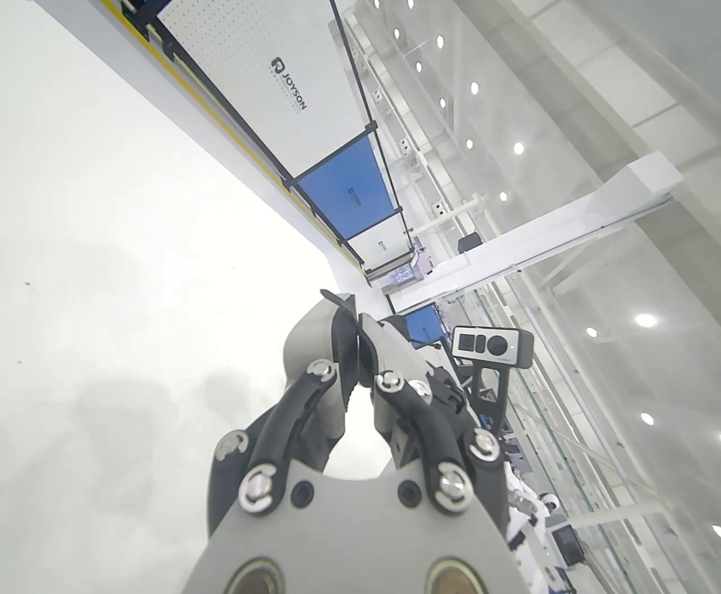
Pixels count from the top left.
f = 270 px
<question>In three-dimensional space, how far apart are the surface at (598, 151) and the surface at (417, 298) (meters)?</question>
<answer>2.96 m.</answer>
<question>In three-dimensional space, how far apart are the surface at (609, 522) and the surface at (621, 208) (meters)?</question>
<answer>5.16 m.</answer>
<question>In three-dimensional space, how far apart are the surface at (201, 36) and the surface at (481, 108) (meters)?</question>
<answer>4.99 m.</answer>
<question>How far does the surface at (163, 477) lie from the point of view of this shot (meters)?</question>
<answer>0.18 m.</answer>
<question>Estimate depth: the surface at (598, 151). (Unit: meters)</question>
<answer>3.19 m.</answer>
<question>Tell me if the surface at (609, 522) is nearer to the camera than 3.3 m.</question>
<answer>No.</answer>
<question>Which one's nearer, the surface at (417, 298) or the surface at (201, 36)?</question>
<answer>The surface at (201, 36).</answer>
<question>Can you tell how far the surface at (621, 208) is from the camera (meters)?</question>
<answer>2.74 m.</answer>
